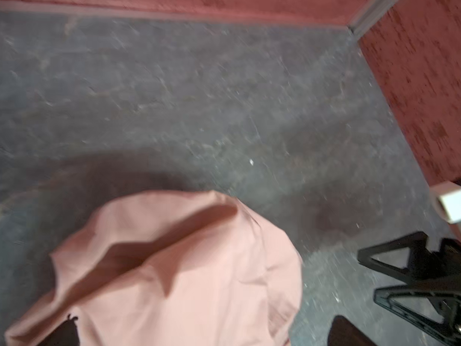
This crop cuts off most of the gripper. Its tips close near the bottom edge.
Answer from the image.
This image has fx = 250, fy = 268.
gap fingertips the cloth at x=180, y=274 (meters): 0.094
